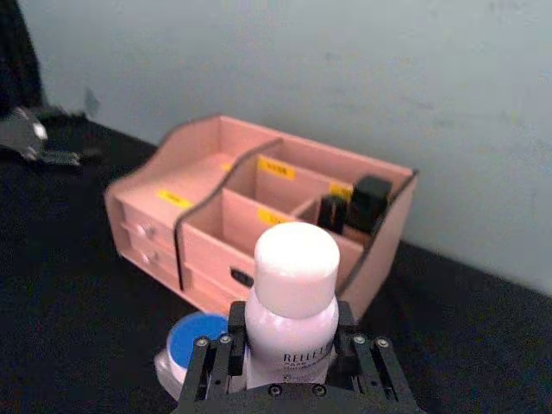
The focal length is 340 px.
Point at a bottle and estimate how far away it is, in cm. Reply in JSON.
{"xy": [291, 314], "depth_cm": 13.1}
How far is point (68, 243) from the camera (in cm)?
42.8
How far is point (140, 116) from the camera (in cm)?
72.6
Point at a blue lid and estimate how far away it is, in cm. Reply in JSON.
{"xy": [196, 325], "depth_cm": 26.7}
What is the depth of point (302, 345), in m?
0.134
